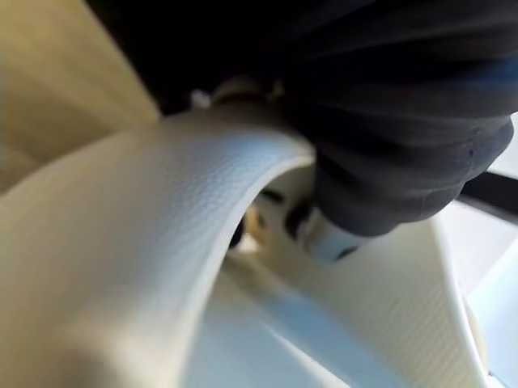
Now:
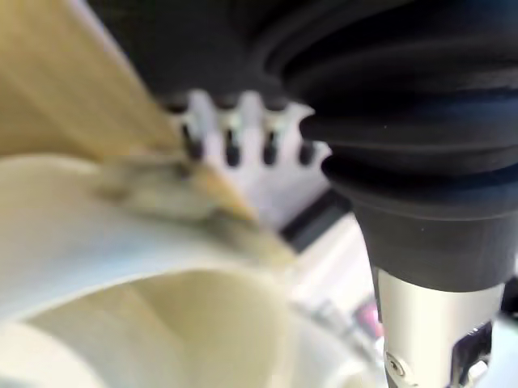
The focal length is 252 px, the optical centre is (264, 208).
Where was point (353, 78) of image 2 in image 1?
on the gripper
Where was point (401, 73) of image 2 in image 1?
on the gripper
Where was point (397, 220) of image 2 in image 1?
on the gripper
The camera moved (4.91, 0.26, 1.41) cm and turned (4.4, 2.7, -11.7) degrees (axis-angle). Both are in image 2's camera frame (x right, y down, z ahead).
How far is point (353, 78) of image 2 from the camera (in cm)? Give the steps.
Match in image 1: it moves with the camera, so can't triangulate
Depth ≈ 6.3 cm
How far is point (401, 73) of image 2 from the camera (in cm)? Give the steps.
Match in image 1: it moves with the camera, so can't triangulate
Depth ≈ 5.7 cm
